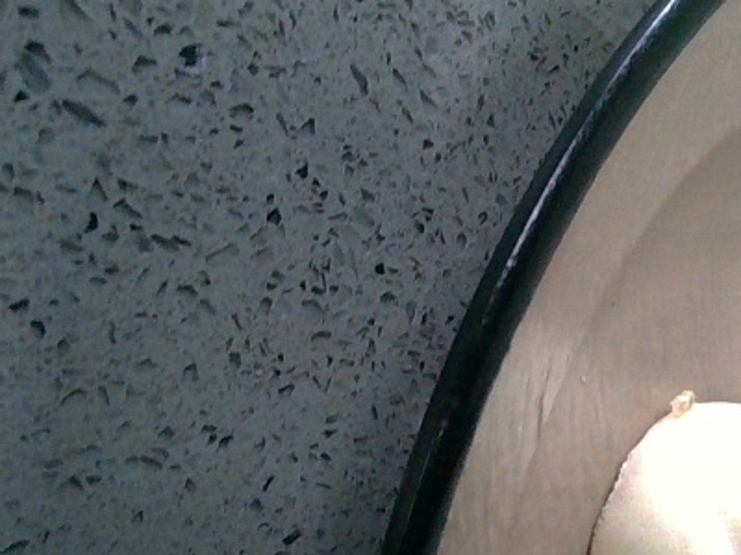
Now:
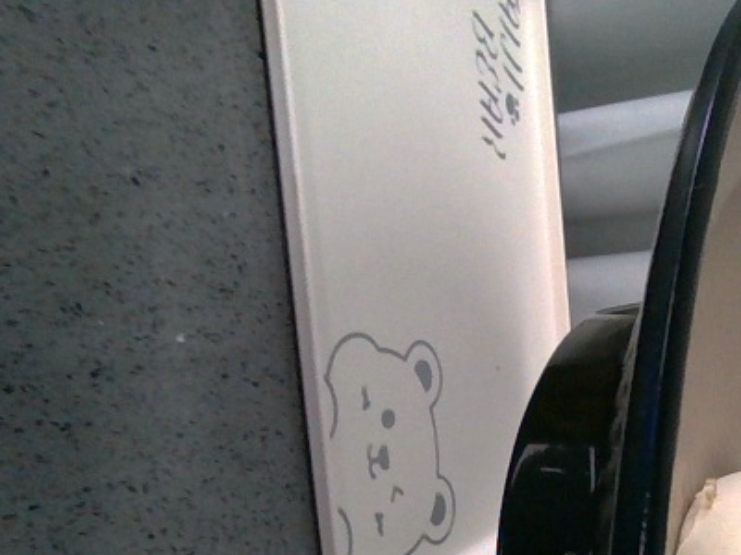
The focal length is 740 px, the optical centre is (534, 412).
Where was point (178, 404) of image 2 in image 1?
out of view
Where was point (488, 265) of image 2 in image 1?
out of view
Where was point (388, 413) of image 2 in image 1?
out of view
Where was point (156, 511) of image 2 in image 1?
hidden
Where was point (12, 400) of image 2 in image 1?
hidden
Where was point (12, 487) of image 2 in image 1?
hidden
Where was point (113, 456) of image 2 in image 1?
hidden
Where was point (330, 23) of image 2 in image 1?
out of view
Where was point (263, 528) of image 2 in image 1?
out of view
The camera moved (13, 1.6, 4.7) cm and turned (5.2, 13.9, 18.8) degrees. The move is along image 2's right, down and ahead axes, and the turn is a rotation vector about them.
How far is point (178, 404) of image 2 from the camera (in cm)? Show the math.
Same point in image 1: out of view, so can't triangulate
Depth ≈ 23.3 cm
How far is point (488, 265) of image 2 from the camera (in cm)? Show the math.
Same point in image 1: out of view, so can't triangulate
Depth ≈ 44.7 cm
